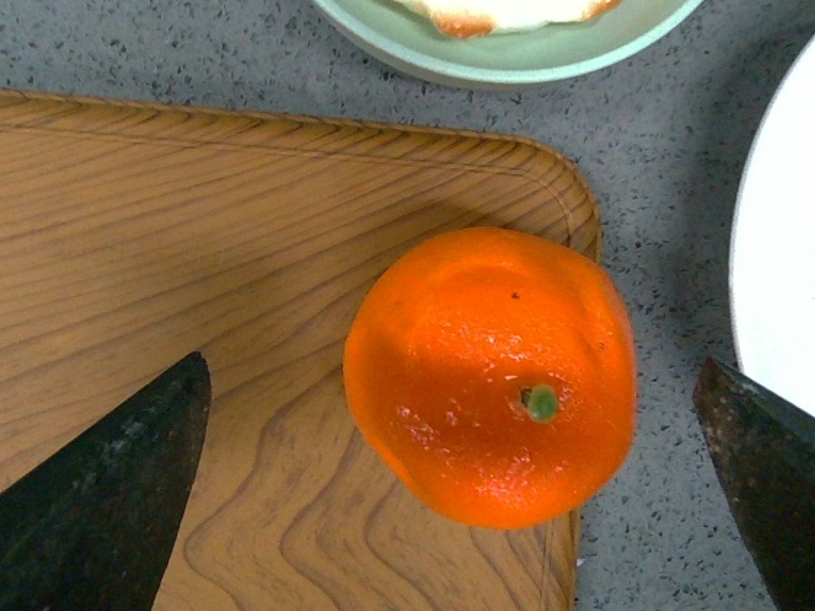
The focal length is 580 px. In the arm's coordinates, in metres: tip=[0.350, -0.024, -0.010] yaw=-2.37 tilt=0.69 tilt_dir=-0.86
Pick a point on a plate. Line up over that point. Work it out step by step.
Plate: pixel (795, 230)
Going straight down, the gripper lands at: (432, 374)
Offset right in the picture ~ 0.115 m
Offset up in the picture ~ 0.045 m
Picture right, in the arm's axes = (cos(yaw), sin(yaw)) = (cos(-2.37), sin(-2.37)) = (-0.717, -0.697)
Picture up, in the arm's axes = (-sin(yaw), cos(yaw)) = (0.697, -0.717)
Move = offset right * picture right + offset up * picture up = 0.115 * (-0.717, -0.697) + 0.045 * (0.697, -0.717) = (-0.051, -0.112) m
New position = tip + move = (0.350, -0.024) + (-0.051, -0.112) = (0.299, -0.136) m
Length of the move = sqrt((-0.051)**2 + (-0.112)**2) = 0.123 m
Lined up before the move (within 0.02 m)? 0.123 >= 0.02, so no
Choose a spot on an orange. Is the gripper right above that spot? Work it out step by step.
Orange: pixel (488, 365)
Going straight down, the gripper lands at: (432, 374)
Offset right in the picture ~ 0.012 m
Offset up in the picture ~ 0.002 m
Picture right, in the arm's axes = (cos(yaw), sin(yaw)) = (cos(-2.37), sin(-2.37)) = (-0.717, -0.697)
Picture up, in the arm's axes = (-sin(yaw), cos(yaw)) = (0.697, -0.717)
Move = offset right * picture right + offset up * picture up = 0.012 * (-0.717, -0.697) + 0.002 * (0.697, -0.717) = (-0.007, -0.010) m
New position = tip + move = (0.350, -0.024) + (-0.007, -0.010) = (0.343, -0.034) m
Length of the move = sqrt((-0.007)**2 + (-0.010)**2) = 0.012 m
Lined up (within 0.02 m)? 0.012 < 0.02, so yes
